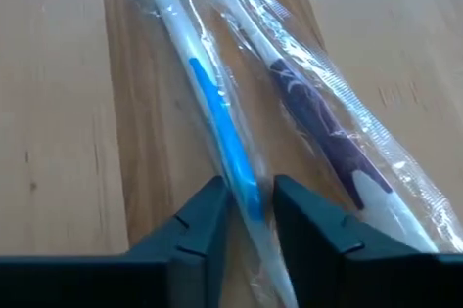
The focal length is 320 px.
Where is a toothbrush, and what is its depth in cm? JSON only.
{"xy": [387, 214], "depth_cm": 9.8}
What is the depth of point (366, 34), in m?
0.129
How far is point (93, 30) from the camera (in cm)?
12.3
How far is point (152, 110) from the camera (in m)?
0.114
